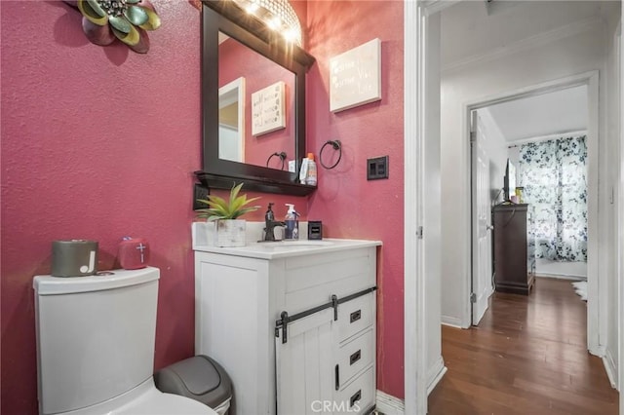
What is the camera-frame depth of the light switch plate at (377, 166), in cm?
153.5
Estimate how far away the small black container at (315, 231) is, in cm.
168.3
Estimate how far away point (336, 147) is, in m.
1.715
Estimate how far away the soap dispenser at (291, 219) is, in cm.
164.6
